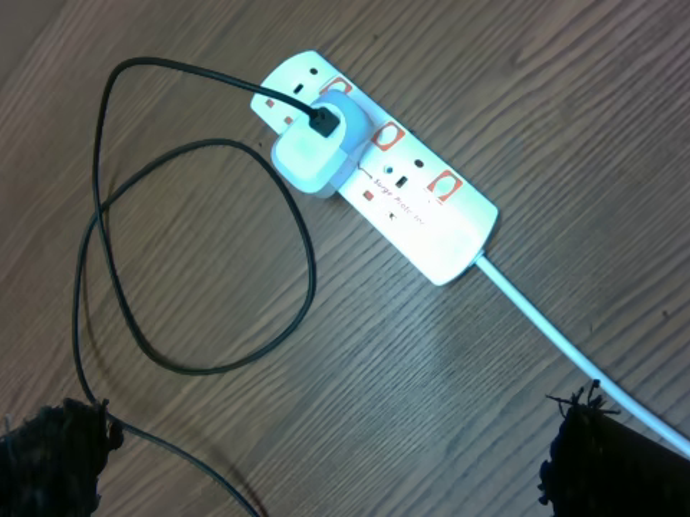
### Please report the distance between the lens and point (86,68).
442mm.

### Looking at this photo, what's the depth of point (148,478)?
396mm.

### Depth to point (608,171), please.
307mm.

### Which one is deeper in the image, point (360,185) or point (266,150)?
Point (266,150).

### Estimate the extra distance from the camera to point (120,84) compared with point (631,134).
126mm.

### how far is it point (608,171) to point (86,68)
462mm.

### How far are point (148,478) and point (120,84) from each other?
358mm.

### What's the as-the-crow-flies distance from point (360,185) to point (631,134)?
180mm.

